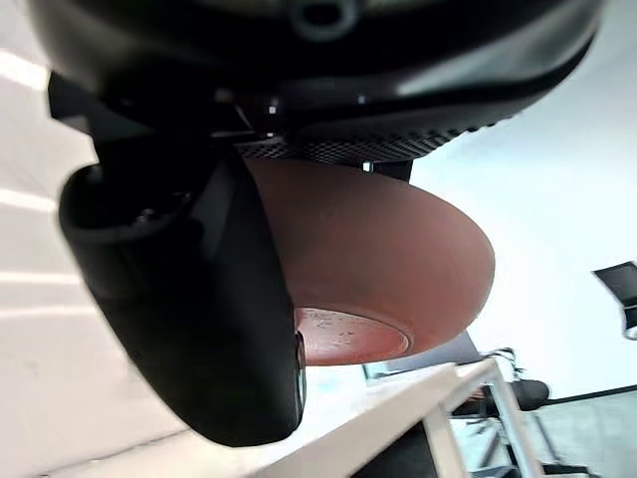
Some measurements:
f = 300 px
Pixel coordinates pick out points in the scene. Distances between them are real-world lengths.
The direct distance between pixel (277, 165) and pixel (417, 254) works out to 2 in.
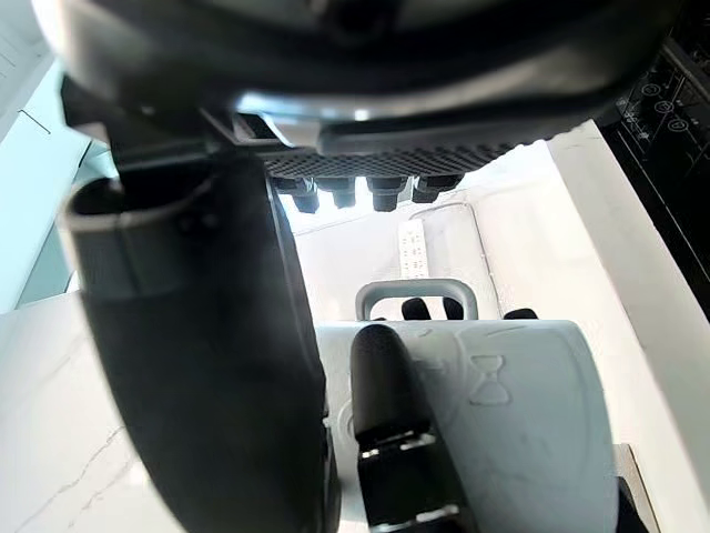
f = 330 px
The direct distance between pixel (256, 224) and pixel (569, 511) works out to 4 in.
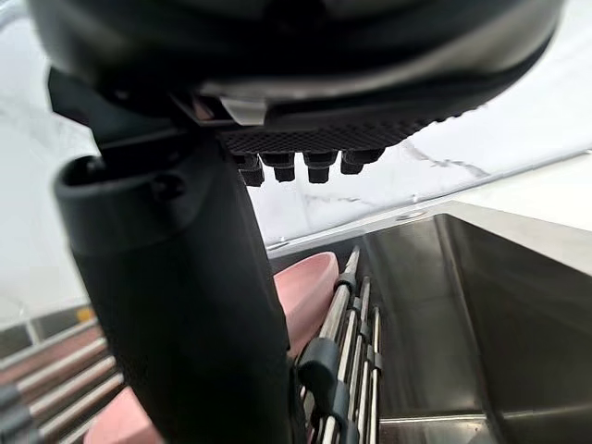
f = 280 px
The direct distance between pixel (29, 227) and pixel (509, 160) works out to 34 in.
